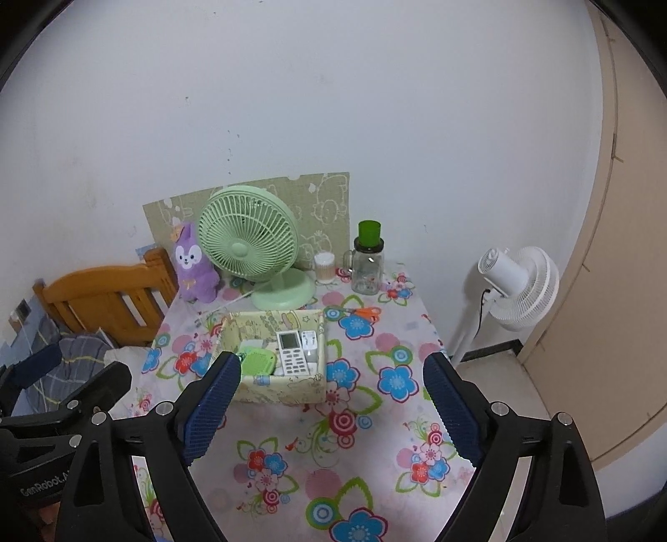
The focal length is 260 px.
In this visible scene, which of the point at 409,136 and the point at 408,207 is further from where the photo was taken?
the point at 408,207

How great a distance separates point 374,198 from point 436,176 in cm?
19.0

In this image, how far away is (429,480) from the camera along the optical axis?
0.303m

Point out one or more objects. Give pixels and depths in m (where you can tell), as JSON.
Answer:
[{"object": "glass jar", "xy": [367, 267]}, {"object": "green desk fan", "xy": [249, 237], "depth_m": 0.448}, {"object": "orange-handled scissors", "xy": [354, 312], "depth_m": 0.621}]

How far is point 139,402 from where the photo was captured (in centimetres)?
41.1

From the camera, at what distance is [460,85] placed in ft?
1.496

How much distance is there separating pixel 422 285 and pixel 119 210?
1.043 m

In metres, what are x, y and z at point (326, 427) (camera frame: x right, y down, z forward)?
(-0.009, 0.247, 0.399)

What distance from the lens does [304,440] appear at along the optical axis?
380mm

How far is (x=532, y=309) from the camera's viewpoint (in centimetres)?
57.2

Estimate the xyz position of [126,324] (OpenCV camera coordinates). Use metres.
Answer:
(-0.848, 0.160, 0.806)

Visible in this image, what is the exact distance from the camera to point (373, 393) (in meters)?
0.448

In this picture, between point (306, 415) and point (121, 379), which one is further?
point (306, 415)

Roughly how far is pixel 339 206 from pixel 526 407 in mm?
1401

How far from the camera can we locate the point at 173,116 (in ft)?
1.463

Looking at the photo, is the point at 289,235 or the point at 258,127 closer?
the point at 289,235

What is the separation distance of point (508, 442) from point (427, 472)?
379 mm

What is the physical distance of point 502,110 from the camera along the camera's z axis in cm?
49.0
